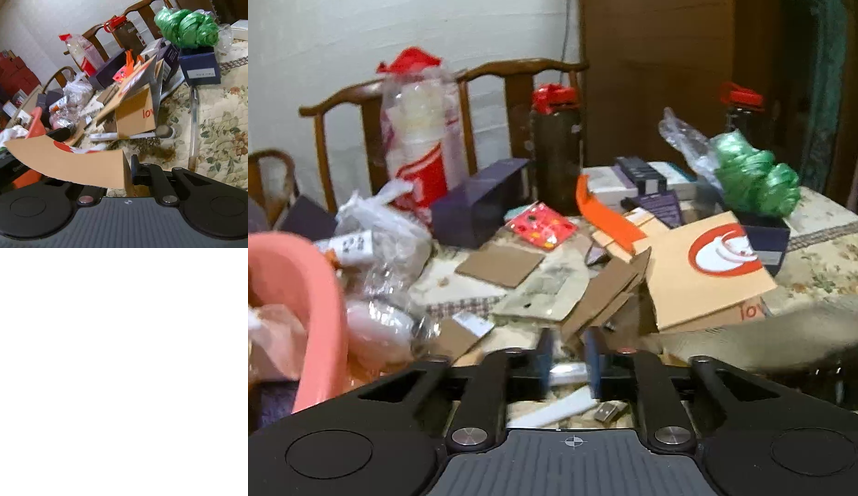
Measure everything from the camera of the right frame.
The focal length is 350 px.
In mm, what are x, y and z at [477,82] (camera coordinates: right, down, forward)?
(-286, -610, 1159)

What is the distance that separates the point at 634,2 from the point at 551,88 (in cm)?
77.0

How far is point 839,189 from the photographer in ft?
3.23

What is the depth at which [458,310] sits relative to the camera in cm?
30.3

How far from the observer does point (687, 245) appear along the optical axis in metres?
0.24

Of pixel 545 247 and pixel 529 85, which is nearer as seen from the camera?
pixel 545 247

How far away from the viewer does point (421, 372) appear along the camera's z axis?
85mm

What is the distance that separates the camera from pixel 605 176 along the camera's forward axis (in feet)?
1.52

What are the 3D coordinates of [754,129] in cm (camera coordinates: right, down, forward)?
(32.3, -19.3, 46.9)

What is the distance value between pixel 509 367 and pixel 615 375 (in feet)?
0.10

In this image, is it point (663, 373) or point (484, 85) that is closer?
point (663, 373)

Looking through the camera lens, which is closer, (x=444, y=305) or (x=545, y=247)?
(x=444, y=305)

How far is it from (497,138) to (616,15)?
640 mm

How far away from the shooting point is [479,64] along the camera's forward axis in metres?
1.15

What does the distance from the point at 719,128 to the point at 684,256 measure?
620 millimetres

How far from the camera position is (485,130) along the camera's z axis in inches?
49.34

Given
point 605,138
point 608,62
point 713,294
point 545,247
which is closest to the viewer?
point 713,294

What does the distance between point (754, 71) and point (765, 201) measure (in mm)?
569

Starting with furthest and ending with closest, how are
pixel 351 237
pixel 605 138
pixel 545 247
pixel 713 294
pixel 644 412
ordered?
pixel 605 138
pixel 545 247
pixel 351 237
pixel 713 294
pixel 644 412

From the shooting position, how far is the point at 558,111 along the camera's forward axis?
411 millimetres

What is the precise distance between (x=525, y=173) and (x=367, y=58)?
3.210ft

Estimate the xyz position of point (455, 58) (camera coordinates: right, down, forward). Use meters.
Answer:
(-0.369, -0.696, 1.103)

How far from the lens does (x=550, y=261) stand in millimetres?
349
